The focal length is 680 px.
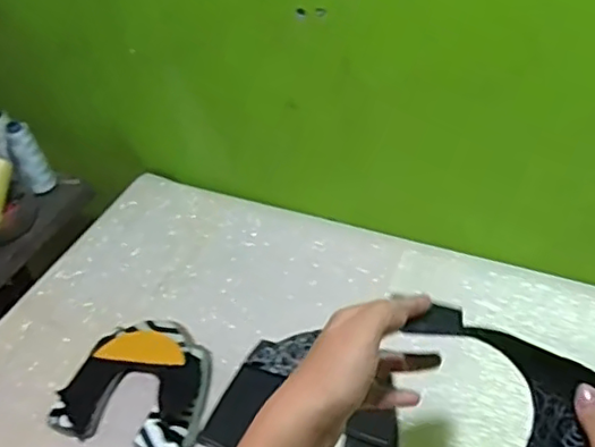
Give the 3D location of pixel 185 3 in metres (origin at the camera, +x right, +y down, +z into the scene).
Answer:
(-0.135, -0.265, 0.826)

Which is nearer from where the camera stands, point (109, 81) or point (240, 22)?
point (240, 22)

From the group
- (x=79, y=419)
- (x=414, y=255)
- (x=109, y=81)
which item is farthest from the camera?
(x=109, y=81)

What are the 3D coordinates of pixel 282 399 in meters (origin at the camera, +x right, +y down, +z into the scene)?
(-0.008, 0.096, 0.368)

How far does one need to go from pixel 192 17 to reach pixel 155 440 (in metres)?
0.49

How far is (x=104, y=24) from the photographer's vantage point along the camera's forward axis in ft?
3.02

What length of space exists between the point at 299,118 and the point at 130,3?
26.7 cm

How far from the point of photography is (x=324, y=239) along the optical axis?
2.944ft

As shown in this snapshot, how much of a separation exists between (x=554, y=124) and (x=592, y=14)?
0.12 metres

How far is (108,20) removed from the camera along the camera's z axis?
914mm

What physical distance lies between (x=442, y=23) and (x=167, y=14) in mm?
363

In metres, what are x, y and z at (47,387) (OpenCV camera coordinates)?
(-0.281, 0.184, 0.765)

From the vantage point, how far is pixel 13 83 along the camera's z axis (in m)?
1.10

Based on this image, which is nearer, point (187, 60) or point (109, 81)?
point (187, 60)

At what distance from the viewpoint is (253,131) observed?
897mm

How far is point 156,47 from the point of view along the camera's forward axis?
0.89 meters

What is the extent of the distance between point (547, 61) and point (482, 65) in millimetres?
63

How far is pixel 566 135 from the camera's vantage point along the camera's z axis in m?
0.69

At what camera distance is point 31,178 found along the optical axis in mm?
1006

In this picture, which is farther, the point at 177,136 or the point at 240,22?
the point at 177,136

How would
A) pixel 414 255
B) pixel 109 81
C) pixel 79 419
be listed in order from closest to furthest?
pixel 79 419
pixel 414 255
pixel 109 81

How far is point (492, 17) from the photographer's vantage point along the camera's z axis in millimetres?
648

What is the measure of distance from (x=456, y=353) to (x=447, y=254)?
0.17 meters
